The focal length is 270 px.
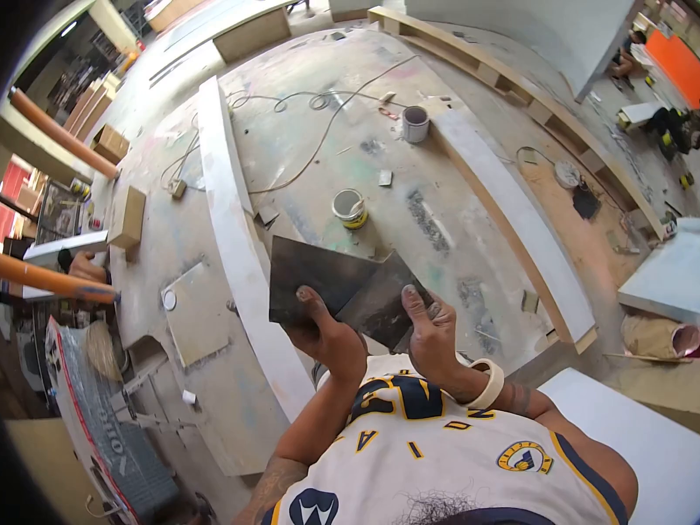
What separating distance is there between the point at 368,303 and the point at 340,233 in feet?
3.863

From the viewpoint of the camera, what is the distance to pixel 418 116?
1293 millimetres

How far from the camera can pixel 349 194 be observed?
4.422 ft

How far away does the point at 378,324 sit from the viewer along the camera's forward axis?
0.333 m

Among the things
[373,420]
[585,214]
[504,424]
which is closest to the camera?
[504,424]

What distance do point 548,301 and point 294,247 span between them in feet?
4.616

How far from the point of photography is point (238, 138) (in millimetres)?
1739

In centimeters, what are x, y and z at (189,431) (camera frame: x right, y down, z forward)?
(-118.1, 118.3, 136.6)

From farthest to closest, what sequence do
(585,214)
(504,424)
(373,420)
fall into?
1. (585,214)
2. (373,420)
3. (504,424)

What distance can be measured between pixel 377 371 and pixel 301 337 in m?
0.278

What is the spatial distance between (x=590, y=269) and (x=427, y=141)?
1.389m

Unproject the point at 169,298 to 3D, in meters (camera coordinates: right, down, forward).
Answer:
(-1.275, 0.253, 1.560)

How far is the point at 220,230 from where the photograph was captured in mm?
1241

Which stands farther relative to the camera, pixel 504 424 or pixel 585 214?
pixel 585 214

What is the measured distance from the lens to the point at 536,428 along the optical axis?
21.6 centimetres

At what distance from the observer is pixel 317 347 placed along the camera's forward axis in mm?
306

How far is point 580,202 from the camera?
4.265 feet

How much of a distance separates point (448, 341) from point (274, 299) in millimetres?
218

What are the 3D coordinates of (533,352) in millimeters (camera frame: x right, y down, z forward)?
(994, 510, 1166)

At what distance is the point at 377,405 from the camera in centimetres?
36.4

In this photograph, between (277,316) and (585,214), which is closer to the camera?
(277,316)

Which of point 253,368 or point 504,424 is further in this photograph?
point 253,368

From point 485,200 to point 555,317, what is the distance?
76.4 centimetres
